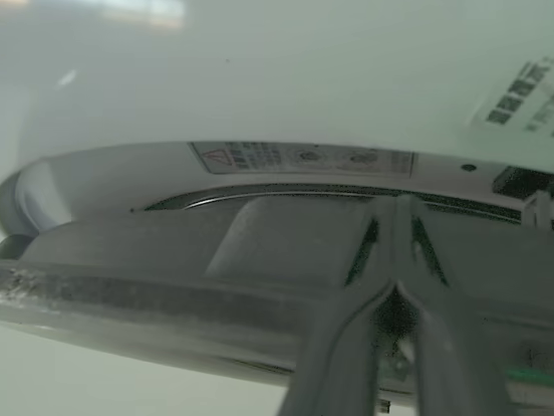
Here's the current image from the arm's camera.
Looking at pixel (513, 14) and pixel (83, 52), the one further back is pixel (83, 52).
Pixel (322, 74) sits 0.099 m from the camera.
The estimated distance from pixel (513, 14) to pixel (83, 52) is 0.089 m.
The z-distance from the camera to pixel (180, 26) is 0.099 m.
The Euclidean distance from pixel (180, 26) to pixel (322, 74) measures 0.028 m.
